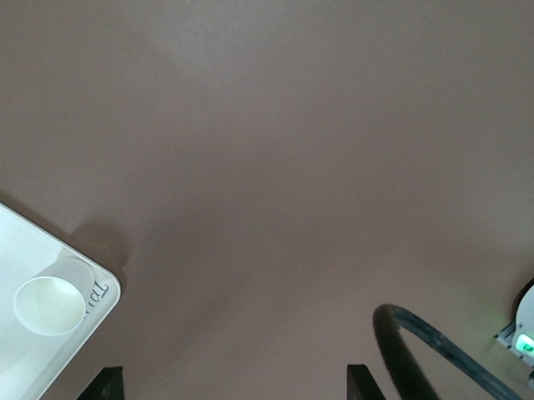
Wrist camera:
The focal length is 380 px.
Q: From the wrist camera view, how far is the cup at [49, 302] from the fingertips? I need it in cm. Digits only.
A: 40.7
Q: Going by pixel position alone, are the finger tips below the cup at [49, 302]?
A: yes
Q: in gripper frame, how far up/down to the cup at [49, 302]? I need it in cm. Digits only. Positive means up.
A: -6.5
